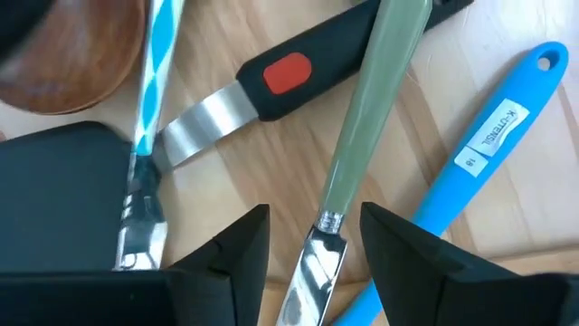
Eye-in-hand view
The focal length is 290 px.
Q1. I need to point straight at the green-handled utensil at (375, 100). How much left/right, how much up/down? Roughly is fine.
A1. 2 cm right, 4 cm up

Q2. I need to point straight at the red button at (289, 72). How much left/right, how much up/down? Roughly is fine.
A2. 1 cm left, 5 cm up

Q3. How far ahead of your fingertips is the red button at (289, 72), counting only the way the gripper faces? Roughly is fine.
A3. 3 cm

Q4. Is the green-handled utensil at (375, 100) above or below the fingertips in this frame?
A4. above

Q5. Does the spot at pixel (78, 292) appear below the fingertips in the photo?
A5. yes

